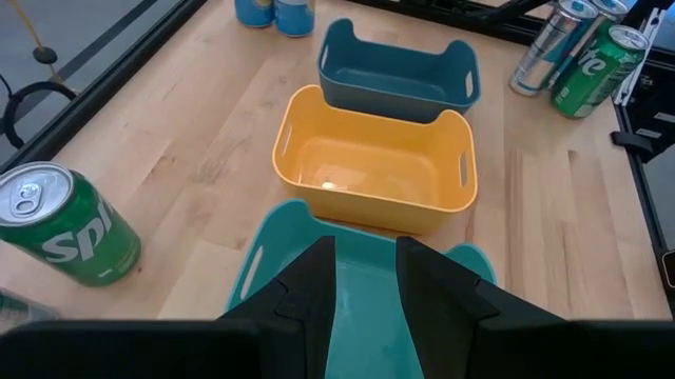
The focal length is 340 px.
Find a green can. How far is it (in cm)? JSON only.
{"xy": [63, 225], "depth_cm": 24.6}
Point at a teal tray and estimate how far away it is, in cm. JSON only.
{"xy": [359, 295], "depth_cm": 35.1}
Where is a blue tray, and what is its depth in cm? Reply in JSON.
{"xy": [400, 76], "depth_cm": 53.5}
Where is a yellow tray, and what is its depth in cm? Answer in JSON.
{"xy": [374, 170], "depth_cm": 44.3}
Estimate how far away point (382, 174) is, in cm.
44.0
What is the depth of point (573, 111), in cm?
53.4
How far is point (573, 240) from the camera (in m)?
0.417
